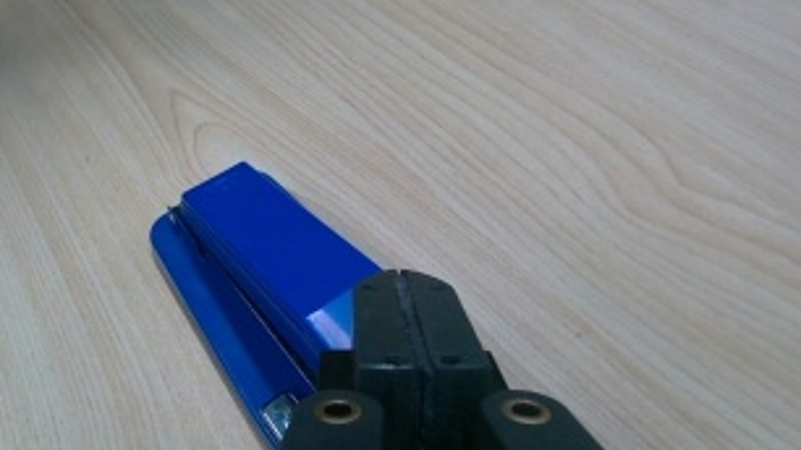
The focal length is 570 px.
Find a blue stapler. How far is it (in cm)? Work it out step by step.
Position in the image: (263, 270)
Endpoints: (208, 343), (313, 216)
Apparent span = √((313 − 208)² + (343 − 216)²) = 165 px
True span ≈ 4.9 cm
Depth = focal length × true span ÷ apparent span = 570 × 4.9 ÷ 165 = 16.9 cm
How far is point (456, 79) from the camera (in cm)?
24.7
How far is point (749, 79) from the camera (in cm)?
23.5
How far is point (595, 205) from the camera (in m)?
0.201
